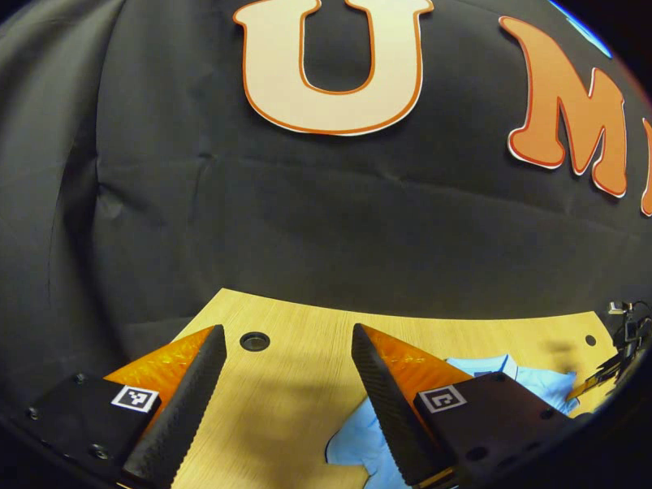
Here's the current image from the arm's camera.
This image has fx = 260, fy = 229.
Prompt: Estimate the distance from the camera to the point at [308, 318].
(A) 478 mm
(B) 277 mm
Response: A

Prompt: Of the point at [471, 289] and the point at [469, 197], which has the smaller depth?
(A) the point at [471, 289]
(B) the point at [469, 197]
Response: B

Prompt: From where this photo was taken, how far away is the point at [311, 292]?
(A) 290 mm
(B) 495 mm
Response: B

Prompt: I'm wondering how far the point at [275, 170] is from the point at [393, 209].
(A) 118 mm
(B) 198 mm
Response: B

Prompt: If I'm looking through this camera, how far away is the point at [452, 74]?
(A) 75 mm
(B) 258 mm
(C) 139 mm
Response: B

Prompt: From where this photo was taken, how far away is the point at [275, 170]?
(A) 395 mm
(B) 713 mm
Response: A

Prompt: Report the depth value at the point at [393, 209].
(A) 231 mm
(B) 381 mm
Response: B

